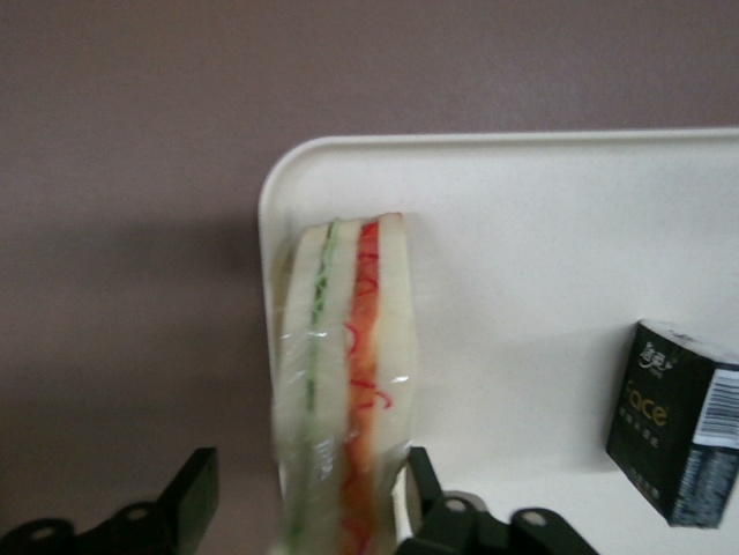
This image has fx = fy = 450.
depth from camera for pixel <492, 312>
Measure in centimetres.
Approximately 22.0 centimetres
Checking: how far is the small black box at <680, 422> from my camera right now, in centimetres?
Approximately 18.3 centimetres
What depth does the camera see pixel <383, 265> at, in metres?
Approximately 0.177 metres
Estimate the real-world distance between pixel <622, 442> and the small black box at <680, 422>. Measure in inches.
Approximately 1.6 inches
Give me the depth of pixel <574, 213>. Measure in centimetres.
Approximately 21.0 centimetres
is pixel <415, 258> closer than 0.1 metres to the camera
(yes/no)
No
